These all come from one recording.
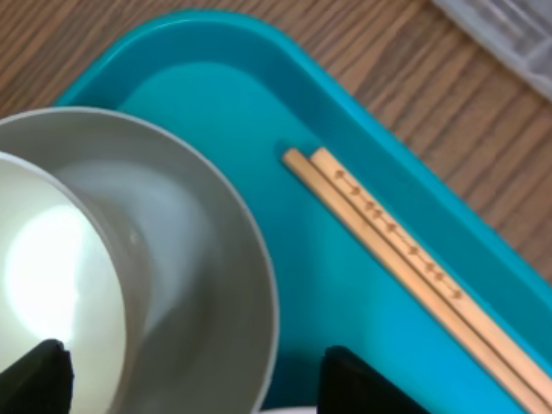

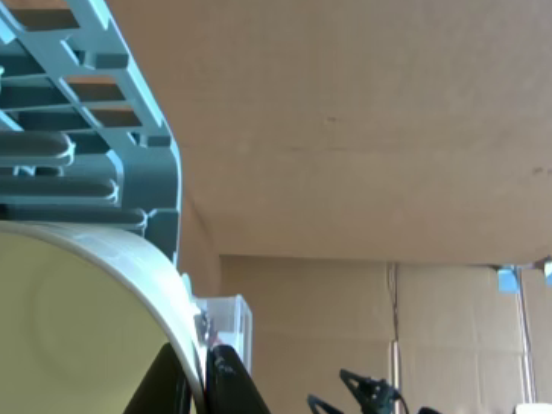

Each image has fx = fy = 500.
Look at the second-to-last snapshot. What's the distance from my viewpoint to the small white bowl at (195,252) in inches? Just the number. 6.9
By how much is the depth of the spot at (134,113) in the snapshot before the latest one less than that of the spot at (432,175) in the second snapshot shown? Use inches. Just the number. 24.0
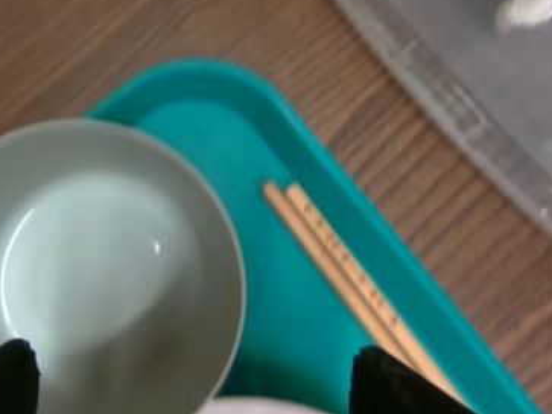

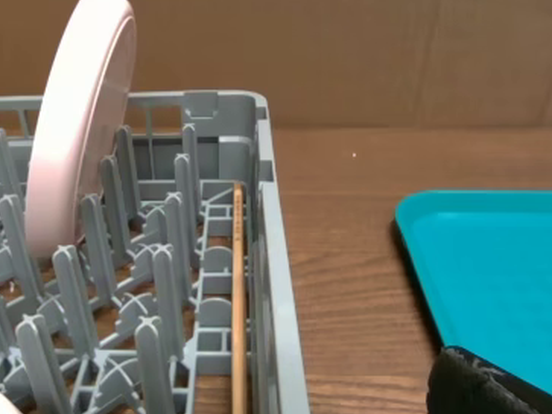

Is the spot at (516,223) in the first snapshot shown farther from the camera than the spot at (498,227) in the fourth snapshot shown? No
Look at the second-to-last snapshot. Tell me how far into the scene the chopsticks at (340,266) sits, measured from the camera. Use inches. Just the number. 8.6
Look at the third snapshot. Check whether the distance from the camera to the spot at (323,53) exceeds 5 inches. Yes
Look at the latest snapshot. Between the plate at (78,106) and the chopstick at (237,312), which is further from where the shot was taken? chopstick
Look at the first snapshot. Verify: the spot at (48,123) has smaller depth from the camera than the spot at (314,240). Yes
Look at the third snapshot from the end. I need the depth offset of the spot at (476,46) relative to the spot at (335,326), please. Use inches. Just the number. -34.1
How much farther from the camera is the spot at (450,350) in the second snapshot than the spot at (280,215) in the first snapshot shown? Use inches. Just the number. 45.4
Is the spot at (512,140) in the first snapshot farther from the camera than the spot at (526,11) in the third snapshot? No
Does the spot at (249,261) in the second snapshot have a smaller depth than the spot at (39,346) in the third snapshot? No
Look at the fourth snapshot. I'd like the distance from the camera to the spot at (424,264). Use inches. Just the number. 15.0
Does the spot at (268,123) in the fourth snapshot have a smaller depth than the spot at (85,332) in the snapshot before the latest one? No
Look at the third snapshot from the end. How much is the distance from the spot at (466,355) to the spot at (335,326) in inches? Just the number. 12.7
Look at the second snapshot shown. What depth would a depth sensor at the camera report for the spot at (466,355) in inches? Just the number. 52.6
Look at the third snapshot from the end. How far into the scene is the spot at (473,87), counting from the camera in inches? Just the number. 21.8
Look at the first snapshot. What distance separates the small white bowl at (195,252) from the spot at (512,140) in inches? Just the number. 4.9
